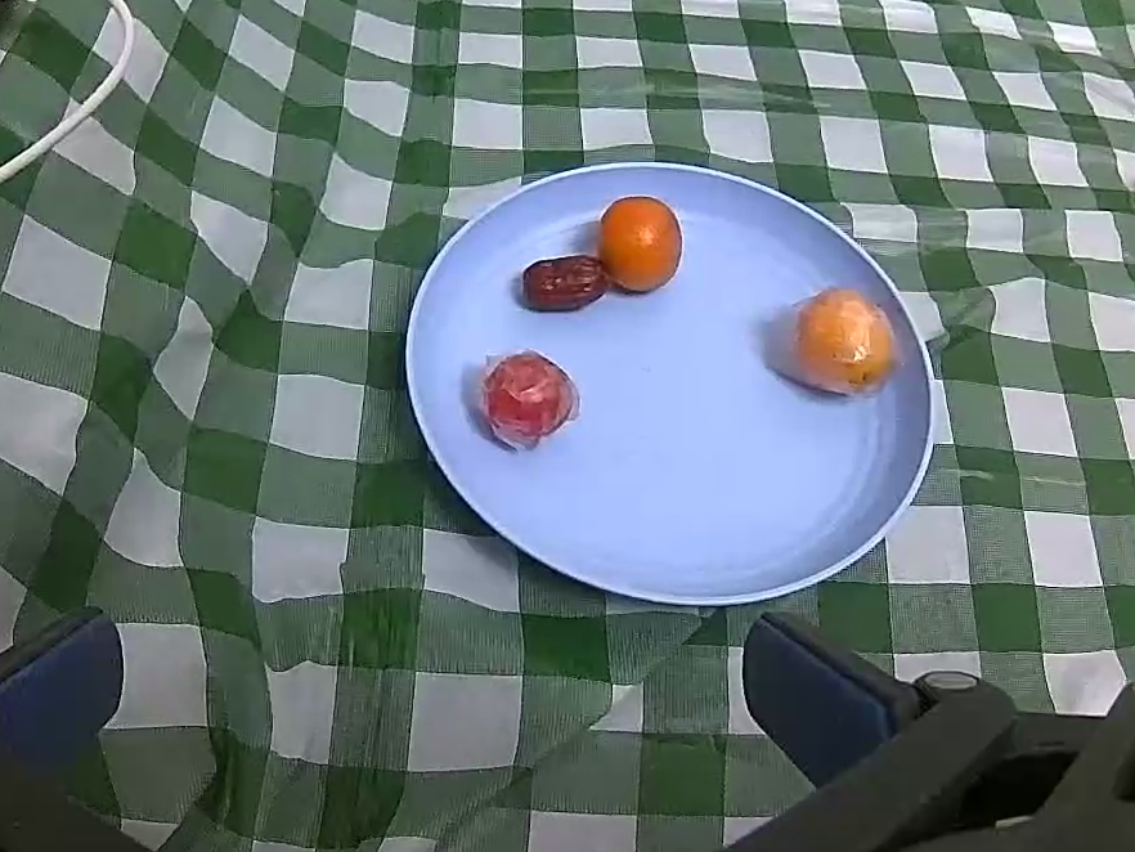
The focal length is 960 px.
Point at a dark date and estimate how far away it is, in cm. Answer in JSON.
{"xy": [565, 283], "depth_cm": 36.6}
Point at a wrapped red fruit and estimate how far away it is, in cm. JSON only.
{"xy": [529, 399], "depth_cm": 32.3}
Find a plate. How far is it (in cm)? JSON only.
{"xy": [674, 480], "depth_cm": 33.1}
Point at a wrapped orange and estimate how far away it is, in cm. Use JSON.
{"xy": [844, 339], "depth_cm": 32.8}
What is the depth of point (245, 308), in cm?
34.6
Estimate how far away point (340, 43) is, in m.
0.449
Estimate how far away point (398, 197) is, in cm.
41.4
